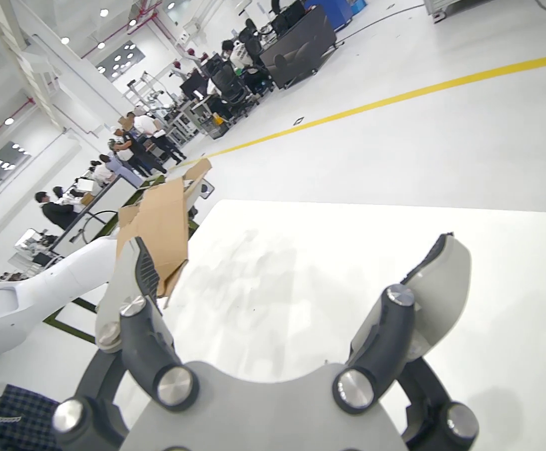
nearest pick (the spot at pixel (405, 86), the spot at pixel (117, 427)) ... the spot at pixel (117, 427)
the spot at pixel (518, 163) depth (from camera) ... 0.87 m
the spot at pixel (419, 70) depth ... 1.75 m
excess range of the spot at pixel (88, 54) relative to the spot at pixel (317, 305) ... 4.09 m
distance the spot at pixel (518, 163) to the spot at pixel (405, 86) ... 1.18 m
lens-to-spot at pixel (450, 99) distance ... 1.36 m
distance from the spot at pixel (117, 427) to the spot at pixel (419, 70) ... 2.44 m
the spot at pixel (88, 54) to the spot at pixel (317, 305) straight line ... 6.59 m
